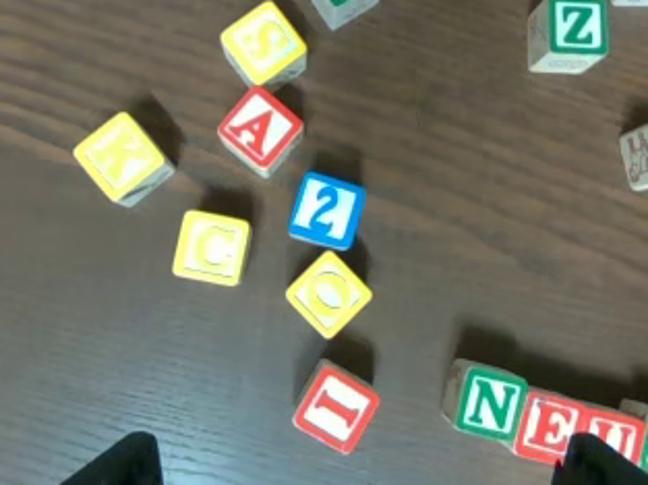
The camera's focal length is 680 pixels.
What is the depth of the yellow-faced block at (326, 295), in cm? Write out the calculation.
Actual size ~ 2.9 cm
Edge pixels: (305, 318), (350, 272)
Size in the image = sqrt((350 - 305)**2 + (318 - 272)**2) = 64 px
Distance = focal length * actual size / size in the image = 680 * 2.9 / 64 = 30.8 cm
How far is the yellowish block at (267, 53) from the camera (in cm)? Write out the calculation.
Actual size ~ 3.4 cm
Edge pixels: (243, 19), (286, 80)
Size in the image = sqrt((286 - 243)**2 + (80 - 19)**2) = 75 px
Distance = focal length * actual size / size in the image = 680 * 3.4 / 75 = 30.8 cm
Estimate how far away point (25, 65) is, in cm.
32.9
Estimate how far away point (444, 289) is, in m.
0.342
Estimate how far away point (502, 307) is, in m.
0.344
